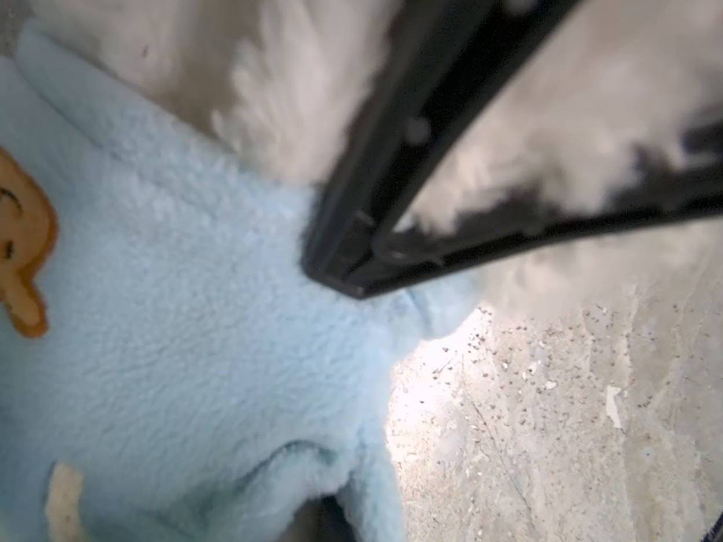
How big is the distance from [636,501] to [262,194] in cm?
25.9

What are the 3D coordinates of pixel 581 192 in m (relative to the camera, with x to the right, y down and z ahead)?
(0.029, -0.010, 0.060)

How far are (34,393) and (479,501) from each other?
0.677 ft

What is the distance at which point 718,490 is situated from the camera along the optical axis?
0.232 metres

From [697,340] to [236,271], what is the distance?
0.239 metres

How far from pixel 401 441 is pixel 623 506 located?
0.414ft

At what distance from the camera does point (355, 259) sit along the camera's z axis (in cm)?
6.6

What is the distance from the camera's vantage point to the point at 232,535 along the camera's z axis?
65 mm

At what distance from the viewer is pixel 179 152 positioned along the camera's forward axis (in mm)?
61

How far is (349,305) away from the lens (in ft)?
0.234

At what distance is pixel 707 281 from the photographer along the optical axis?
21.4 centimetres

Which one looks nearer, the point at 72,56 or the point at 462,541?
the point at 72,56

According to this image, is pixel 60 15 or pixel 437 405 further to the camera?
pixel 437 405

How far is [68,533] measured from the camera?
0.070 metres

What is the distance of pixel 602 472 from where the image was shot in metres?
0.218

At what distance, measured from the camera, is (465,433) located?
0.200 metres

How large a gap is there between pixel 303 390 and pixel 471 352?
0.460ft

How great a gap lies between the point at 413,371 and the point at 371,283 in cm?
13.1

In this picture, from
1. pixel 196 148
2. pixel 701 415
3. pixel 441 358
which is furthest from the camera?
pixel 701 415

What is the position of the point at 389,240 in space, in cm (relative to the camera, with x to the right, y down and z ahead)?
(0.4, -0.4, 6.3)

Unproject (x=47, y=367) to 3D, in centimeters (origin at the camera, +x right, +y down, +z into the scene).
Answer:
(-6.4, 1.8, 6.9)

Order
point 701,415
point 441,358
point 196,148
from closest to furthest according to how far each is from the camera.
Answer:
1. point 196,148
2. point 441,358
3. point 701,415
